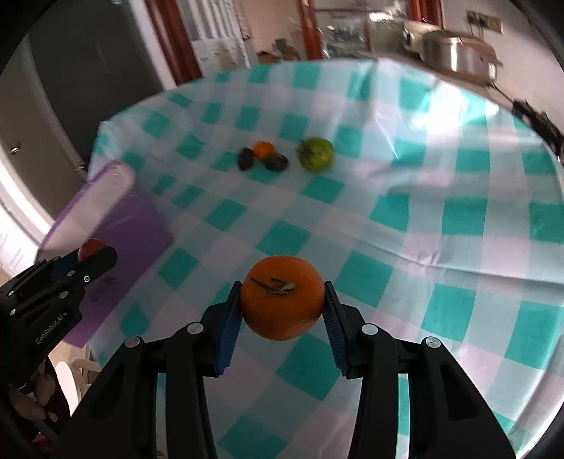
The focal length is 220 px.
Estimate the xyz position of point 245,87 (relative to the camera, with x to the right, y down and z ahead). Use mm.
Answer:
(-81, -324, 396)

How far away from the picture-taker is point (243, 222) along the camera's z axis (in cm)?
31.5

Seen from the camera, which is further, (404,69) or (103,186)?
(103,186)

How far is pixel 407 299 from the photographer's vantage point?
202mm

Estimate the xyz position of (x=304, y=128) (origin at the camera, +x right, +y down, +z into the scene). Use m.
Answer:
(0.042, -0.198, 0.374)

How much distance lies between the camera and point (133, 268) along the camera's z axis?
0.270 metres

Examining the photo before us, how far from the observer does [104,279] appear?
0.753 feet

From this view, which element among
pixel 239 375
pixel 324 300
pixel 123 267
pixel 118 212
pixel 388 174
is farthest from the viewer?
pixel 388 174

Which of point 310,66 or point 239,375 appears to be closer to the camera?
point 239,375

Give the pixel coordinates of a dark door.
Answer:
(71, 88)

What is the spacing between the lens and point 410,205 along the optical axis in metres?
0.250

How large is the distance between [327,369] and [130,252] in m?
0.292

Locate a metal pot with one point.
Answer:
(448, 53)

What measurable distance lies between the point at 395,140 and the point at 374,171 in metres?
0.067

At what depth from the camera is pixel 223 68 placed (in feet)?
5.025

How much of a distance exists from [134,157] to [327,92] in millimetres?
437

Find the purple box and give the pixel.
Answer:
(116, 212)

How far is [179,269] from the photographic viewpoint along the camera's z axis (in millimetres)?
284

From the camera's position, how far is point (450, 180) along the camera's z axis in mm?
220

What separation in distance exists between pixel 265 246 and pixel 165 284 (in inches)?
6.07
